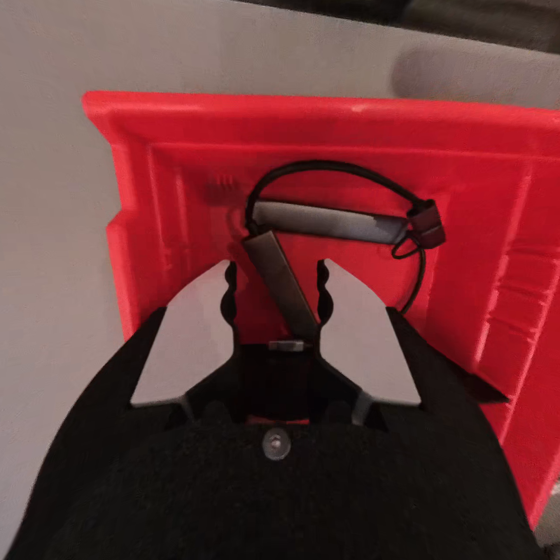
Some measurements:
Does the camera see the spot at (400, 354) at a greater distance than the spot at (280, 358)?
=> no
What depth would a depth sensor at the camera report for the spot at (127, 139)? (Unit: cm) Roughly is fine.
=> 8
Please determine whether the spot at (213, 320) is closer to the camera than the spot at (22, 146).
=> yes
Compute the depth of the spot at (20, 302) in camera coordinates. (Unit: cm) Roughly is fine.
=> 17
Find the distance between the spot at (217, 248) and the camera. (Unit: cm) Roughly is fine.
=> 18
